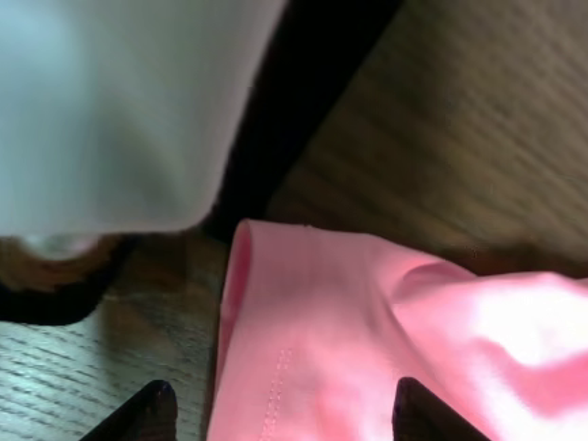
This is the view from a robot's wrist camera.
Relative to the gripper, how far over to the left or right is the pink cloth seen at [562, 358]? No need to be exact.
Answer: 10 cm right.
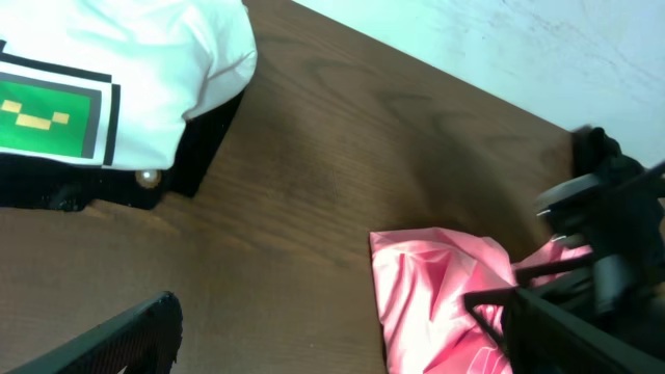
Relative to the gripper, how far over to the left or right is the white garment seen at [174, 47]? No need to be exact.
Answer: 13 cm left.
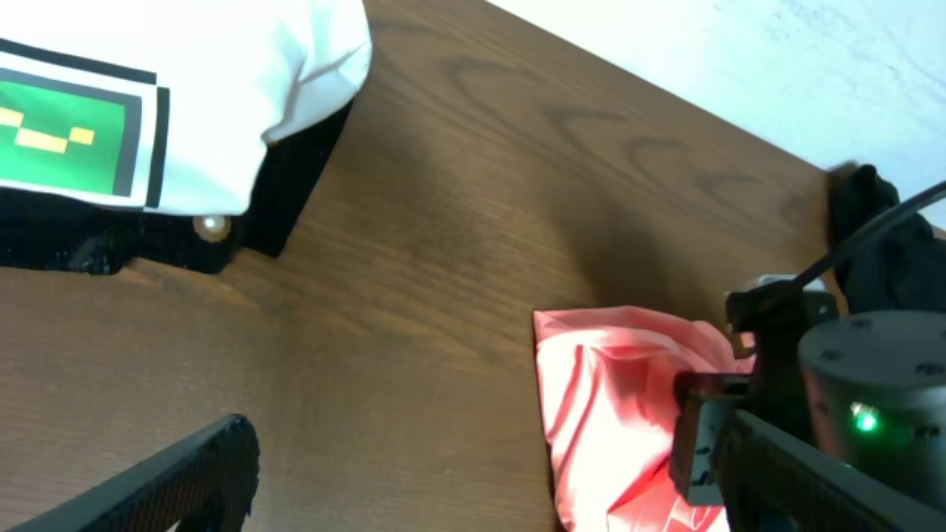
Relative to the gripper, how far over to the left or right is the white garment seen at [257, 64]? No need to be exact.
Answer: 12 cm left.
